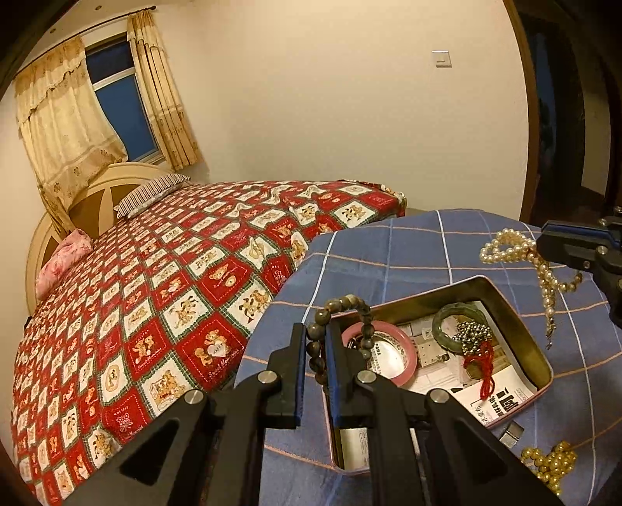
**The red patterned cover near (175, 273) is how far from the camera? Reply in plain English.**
Depth: 46.8 cm.

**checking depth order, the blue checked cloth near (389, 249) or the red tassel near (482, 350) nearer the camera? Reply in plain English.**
The red tassel is closer to the camera.

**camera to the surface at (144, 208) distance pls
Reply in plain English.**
About 135.9 cm.

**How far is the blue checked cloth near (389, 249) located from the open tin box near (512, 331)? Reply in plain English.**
approx 22.2 cm

